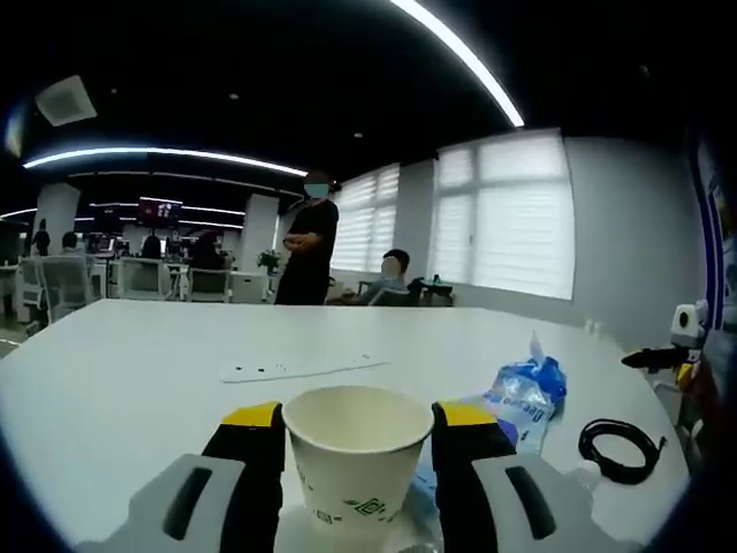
Q1. What is the Euclidean distance between the white paper cup at 357,460 and the long white power strip at 302,369? Answer in feet. A rough figure will do. Don't use digits.
A1. One foot.

Q2. Compute the norm of the vector from the spot at pixel 214,260 to the spot at pixel 453,221. Answer in feet. A rough figure will do. Don't use digits.
A2. Ten feet.

Q3. depth from camera for the spot at pixel 453,221
Answer in feet. A rough figure will do. Don't use digits.
A3. Nine feet.

Q4. need distance the spot at pixel 517,143 to the spot at pixel 418,469
Answer in feet. A rough figure will do. Don't use digits.
A4. Ten feet.

Q5. What's the distance to the spot at pixel 510,165 from the camera position? Answer in feet. A rough figure will do. Don't use digits.
A5. Seven feet.

Q6. How far are the spot at pixel 510,165 and the spot at pixel 531,270 from each other? Answer in feet. A rough figure will do. Don't use digits.
A6. Four feet.

